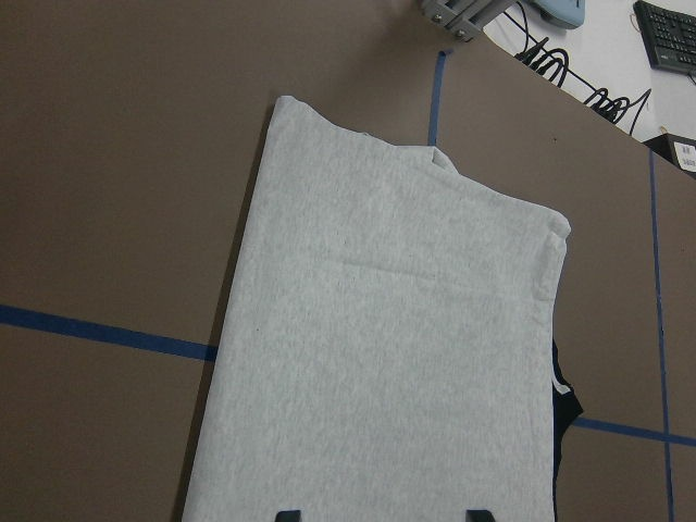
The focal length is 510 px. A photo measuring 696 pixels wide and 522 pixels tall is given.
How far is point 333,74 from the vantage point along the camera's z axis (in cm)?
44.4

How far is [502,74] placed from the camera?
57.8 cm

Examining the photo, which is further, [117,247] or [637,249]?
[637,249]

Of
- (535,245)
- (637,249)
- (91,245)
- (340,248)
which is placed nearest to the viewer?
(91,245)

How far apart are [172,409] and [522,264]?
36.9 centimetres

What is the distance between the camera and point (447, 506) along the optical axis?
1.356 feet

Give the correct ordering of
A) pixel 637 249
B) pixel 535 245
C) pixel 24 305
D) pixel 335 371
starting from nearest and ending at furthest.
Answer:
pixel 24 305
pixel 335 371
pixel 535 245
pixel 637 249

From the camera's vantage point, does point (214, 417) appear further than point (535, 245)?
No

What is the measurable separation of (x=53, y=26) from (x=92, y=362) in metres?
0.219

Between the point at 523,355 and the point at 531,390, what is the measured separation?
3.5 centimetres

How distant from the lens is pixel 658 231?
0.698 meters

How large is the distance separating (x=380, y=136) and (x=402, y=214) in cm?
7.5

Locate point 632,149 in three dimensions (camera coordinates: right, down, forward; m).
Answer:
(0.396, -0.160, 0.704)

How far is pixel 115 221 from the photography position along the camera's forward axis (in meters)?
0.323

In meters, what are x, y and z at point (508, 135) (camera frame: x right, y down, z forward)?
(0.177, -0.143, 0.562)

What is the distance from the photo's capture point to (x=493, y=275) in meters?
0.499

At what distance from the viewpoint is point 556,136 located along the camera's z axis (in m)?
0.611

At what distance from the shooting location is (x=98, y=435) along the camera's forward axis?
11.56 inches

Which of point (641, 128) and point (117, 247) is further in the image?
point (641, 128)

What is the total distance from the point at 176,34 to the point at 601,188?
52.8 centimetres

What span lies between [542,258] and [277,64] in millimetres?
335

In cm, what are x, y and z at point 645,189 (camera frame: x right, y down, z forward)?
(41.2, -10.3, 70.1)

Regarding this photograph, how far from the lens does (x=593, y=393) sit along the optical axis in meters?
0.547
